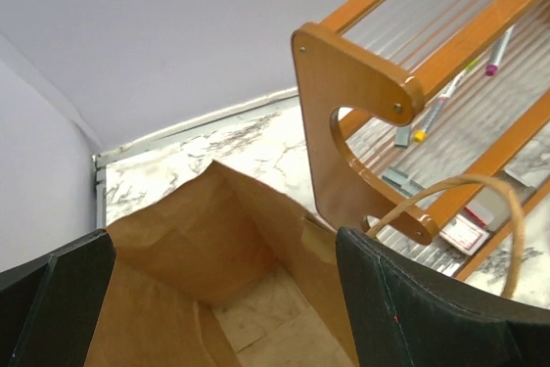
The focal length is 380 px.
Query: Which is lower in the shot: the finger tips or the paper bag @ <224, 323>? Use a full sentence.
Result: In the shot, the paper bag @ <224, 323> appears lower than the finger tips.
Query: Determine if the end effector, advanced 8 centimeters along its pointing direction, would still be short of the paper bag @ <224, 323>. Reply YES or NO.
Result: YES
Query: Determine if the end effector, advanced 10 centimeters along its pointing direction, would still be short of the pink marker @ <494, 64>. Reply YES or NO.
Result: YES
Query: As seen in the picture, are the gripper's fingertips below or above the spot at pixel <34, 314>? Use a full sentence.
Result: The gripper's fingertips appear above the spot at pixel <34, 314> in the picture.
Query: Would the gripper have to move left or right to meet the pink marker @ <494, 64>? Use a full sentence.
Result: To line up with the pink marker @ <494, 64>, the gripper must shift right.
